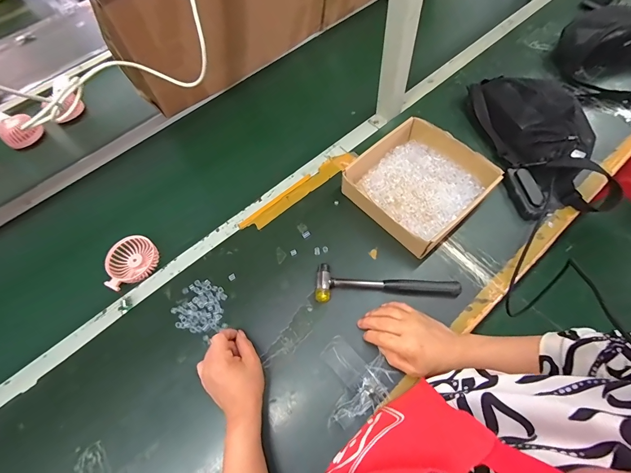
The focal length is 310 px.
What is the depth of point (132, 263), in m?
0.58
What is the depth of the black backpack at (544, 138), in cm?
62.1
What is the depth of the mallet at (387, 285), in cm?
53.2
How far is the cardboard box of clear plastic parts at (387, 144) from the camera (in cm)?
59.7
